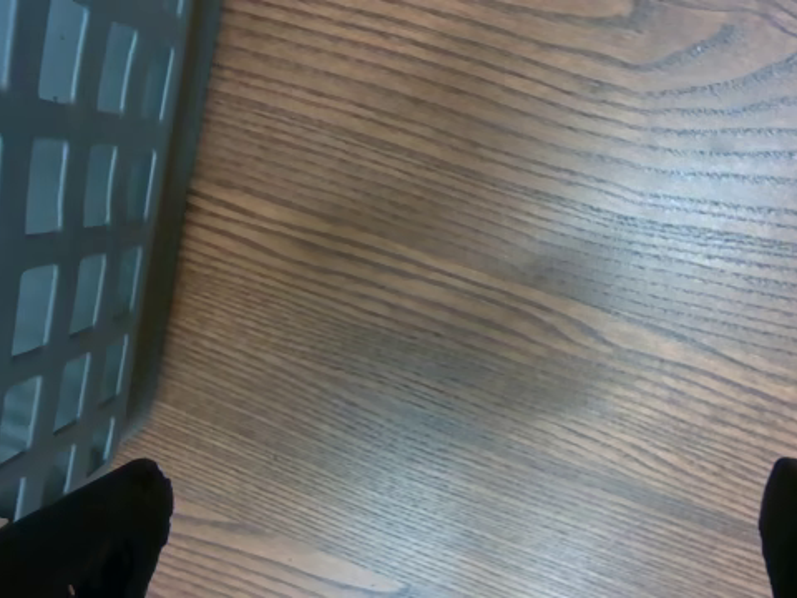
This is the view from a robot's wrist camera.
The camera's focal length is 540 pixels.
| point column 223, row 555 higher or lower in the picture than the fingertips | lower |
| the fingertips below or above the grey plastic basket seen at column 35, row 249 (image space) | below |
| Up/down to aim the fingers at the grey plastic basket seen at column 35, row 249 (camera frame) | up |
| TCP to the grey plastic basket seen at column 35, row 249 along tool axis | 7 cm |
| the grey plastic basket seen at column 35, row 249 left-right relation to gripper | left |
